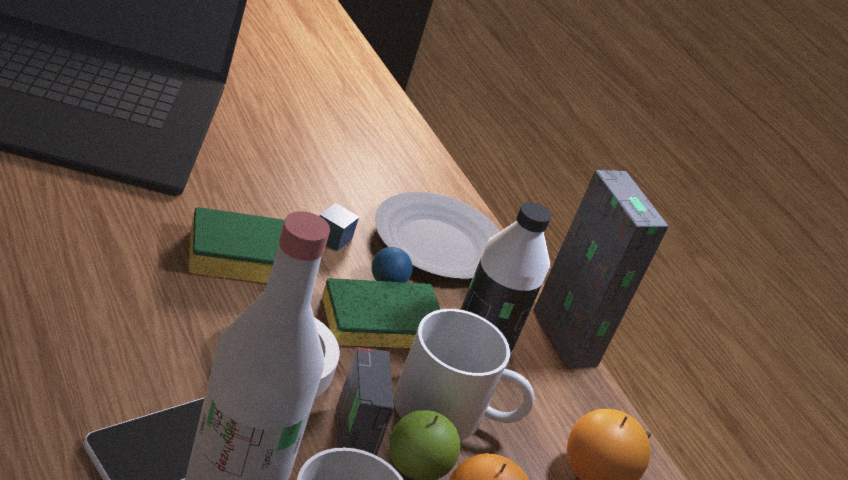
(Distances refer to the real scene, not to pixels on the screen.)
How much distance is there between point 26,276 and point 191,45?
437 mm

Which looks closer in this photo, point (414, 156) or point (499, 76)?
point (414, 156)

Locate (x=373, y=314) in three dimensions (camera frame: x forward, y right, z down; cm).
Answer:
(113.4, -4.9, 7.2)

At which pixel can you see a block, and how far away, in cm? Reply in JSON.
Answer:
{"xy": [339, 226], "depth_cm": 122.2}

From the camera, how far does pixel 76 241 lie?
1.135 meters

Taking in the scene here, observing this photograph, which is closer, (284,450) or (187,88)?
(284,450)

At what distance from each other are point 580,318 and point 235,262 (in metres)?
0.347

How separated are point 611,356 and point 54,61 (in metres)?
1.423

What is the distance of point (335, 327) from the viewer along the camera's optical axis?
3.666ft

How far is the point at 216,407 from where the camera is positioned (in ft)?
2.664

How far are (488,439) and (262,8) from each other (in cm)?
80.0

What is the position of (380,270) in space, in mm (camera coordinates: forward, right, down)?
(1189, -44, 31)

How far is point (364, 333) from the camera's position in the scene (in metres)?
1.119

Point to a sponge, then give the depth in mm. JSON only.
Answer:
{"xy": [376, 311], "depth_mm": 1139}

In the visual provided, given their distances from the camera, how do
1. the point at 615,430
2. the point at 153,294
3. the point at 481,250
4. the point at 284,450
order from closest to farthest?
the point at 284,450 < the point at 615,430 < the point at 153,294 < the point at 481,250

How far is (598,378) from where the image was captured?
1.193 metres

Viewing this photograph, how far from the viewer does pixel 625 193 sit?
1.124 m

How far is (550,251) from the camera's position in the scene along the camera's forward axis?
266.8cm

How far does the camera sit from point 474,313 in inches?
44.44
